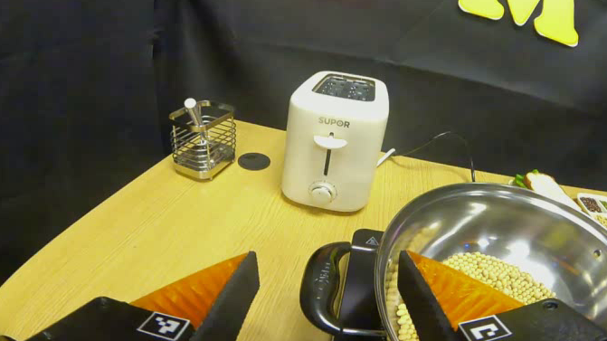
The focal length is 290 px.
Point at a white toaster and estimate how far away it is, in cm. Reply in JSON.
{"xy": [339, 103], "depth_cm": 31.6}
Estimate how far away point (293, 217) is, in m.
0.333
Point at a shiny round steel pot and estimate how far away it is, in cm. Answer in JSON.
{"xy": [476, 216], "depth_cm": 25.9}
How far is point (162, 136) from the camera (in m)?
0.593
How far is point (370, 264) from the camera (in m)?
0.233
